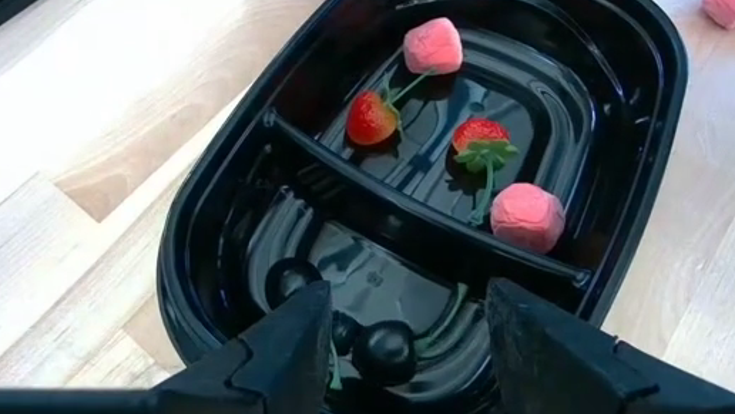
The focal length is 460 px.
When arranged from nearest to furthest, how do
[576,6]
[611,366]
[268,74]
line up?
[611,366], [268,74], [576,6]

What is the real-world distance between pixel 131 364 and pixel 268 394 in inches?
6.17

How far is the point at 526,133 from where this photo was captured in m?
0.24

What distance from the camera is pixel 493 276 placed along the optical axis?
18.8cm

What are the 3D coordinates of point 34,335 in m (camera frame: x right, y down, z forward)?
(-0.145, 0.056, 0.194)

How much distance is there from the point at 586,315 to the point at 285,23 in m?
0.22

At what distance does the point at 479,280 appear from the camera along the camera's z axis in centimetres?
19.4

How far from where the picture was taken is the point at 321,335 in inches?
3.87

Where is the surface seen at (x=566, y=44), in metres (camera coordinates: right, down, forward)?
(0.102, -0.083, 0.242)

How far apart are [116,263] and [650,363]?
21.3cm

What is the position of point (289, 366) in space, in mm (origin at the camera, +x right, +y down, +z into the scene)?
(-13, 26, 75)

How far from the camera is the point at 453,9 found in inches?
9.92

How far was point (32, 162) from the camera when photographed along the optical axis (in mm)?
232

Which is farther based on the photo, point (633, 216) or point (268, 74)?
point (268, 74)

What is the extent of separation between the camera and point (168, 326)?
15.7cm

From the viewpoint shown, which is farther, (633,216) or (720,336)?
(720,336)

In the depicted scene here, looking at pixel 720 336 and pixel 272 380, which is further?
pixel 720 336

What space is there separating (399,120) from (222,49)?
0.373 ft

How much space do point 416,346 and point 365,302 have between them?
29 millimetres

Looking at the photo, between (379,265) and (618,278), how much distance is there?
0.10 m

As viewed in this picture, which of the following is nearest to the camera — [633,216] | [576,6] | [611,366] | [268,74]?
[611,366]

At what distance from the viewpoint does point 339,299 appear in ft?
0.66

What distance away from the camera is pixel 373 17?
23.6 centimetres
